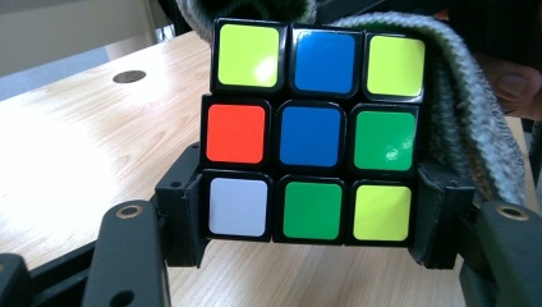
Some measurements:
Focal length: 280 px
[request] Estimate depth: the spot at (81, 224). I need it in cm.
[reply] 21.6 centimeters
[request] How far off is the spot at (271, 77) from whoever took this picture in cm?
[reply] 8.0 centimeters
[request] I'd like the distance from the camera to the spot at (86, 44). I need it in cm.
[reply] 148.1 centimeters
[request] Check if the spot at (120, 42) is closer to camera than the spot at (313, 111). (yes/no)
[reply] no
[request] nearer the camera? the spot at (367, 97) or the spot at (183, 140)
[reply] the spot at (367, 97)
